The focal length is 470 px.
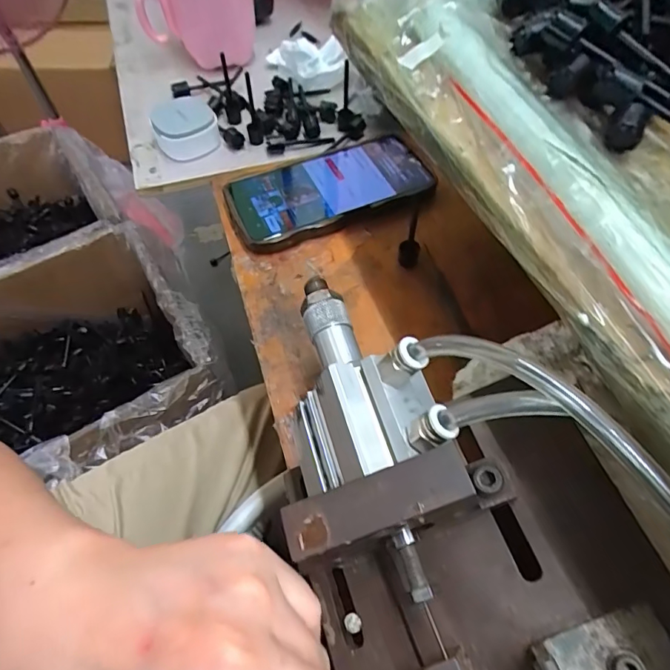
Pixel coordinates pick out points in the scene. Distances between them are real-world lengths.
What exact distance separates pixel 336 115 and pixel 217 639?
1.407ft

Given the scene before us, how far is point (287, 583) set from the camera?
17.2 centimetres

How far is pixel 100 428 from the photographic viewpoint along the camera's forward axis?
0.565 m

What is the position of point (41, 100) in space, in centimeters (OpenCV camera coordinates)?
(-65.9, -52.6, 105.8)

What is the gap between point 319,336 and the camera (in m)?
0.246

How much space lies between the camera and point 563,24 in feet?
0.704

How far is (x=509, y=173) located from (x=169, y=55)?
43.4cm

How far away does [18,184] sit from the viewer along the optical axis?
91.0 cm

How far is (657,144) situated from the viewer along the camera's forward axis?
0.218 m

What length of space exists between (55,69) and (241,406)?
1.292 metres

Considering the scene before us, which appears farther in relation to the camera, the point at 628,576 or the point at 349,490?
the point at 628,576

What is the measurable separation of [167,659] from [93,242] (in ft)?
2.376

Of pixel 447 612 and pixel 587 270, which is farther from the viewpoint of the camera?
pixel 447 612

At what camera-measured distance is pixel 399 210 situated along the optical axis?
0.377 meters

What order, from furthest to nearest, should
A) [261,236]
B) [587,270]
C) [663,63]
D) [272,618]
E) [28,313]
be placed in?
[28,313], [261,236], [663,63], [587,270], [272,618]

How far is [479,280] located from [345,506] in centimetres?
23.6

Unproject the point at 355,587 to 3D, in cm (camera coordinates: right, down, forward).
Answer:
(1.0, 11.9, 22.3)

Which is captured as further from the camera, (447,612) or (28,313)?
(28,313)

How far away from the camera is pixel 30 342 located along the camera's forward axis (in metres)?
0.770

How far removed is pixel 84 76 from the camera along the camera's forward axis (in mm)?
1241

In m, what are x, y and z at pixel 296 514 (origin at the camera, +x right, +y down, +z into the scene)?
(-0.014, 0.067, 0.175)

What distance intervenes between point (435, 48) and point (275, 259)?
0.575 ft

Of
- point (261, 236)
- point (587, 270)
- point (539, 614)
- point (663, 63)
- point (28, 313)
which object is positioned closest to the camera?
point (587, 270)
